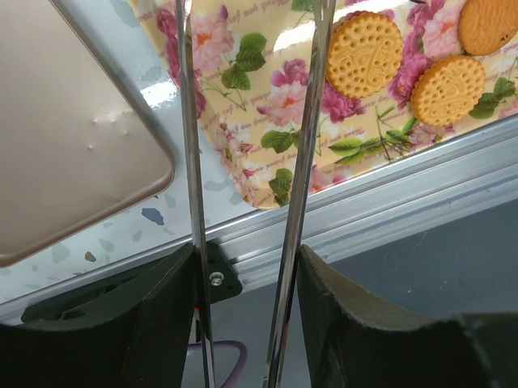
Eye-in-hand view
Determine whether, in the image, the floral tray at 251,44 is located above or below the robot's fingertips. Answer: Above.
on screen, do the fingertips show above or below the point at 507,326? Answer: Above.
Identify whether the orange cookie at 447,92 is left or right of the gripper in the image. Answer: Right.
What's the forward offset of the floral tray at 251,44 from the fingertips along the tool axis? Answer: 11.0 centimetres.
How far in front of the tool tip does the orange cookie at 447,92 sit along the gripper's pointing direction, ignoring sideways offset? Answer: 10.9 centimetres.
